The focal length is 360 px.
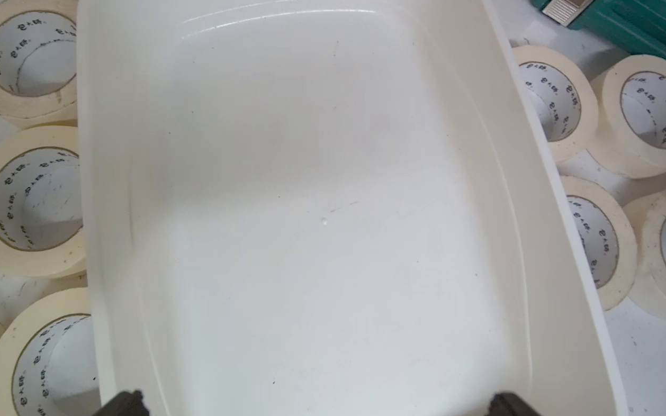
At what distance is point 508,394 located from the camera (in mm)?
93

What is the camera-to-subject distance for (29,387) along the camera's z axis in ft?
0.83

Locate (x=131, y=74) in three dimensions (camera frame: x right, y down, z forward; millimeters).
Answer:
(-180, -111, 308)

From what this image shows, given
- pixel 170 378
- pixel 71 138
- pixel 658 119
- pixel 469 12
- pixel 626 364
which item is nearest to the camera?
pixel 170 378

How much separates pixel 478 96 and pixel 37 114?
382 millimetres

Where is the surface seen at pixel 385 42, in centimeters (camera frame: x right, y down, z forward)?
(5.4, -16.4, 37.9)

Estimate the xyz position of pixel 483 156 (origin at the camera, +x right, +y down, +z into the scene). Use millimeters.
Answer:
(142, -45, 344)

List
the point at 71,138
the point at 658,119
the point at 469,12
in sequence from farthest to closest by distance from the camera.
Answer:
the point at 658,119
the point at 469,12
the point at 71,138

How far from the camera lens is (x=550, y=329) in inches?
11.85

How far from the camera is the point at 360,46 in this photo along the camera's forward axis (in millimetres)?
374

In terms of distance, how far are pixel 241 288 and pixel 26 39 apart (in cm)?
29.7

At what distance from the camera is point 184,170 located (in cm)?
32.3

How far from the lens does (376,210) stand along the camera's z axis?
0.34 m

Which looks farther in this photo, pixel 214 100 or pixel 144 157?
pixel 214 100

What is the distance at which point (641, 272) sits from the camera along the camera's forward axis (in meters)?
0.34

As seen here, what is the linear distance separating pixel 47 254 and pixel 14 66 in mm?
187

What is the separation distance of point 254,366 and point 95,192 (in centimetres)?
17.6

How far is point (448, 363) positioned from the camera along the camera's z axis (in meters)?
0.32

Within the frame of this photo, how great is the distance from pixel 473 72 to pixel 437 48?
5.4 cm

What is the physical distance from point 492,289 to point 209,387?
0.26 meters

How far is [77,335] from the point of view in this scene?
0.930 feet
